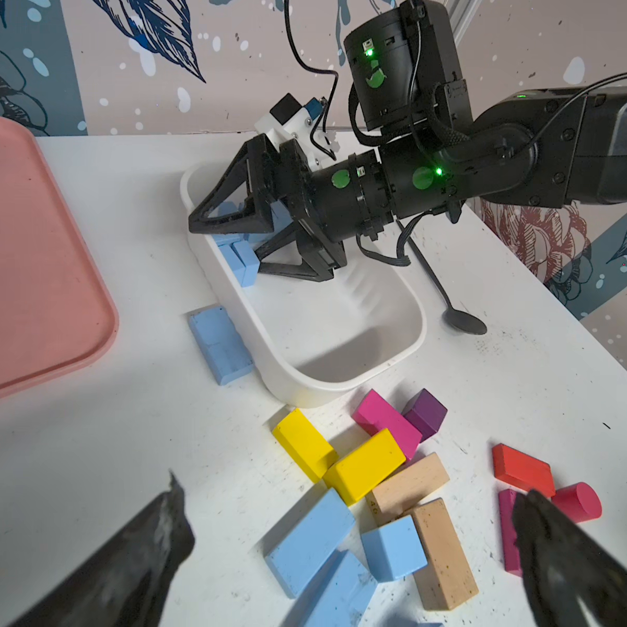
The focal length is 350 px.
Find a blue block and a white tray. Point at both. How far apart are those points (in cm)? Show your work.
Blue block: pixel (298, 558), depth ≈ 22.8 cm
White tray: pixel (326, 334), depth ≈ 35.6 cm
Offset in the image plane ≈ 12.7 cm
Depth offset = 35.6 - 22.8 = 12.8 cm
Straight-line distance = sqrt(offset in the image plane^2 + depth offset^2) = sqrt(12.7^2 + 12.8^2) = 18.0 cm
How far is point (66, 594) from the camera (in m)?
0.062
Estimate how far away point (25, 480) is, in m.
0.207
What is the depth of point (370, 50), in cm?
22.9
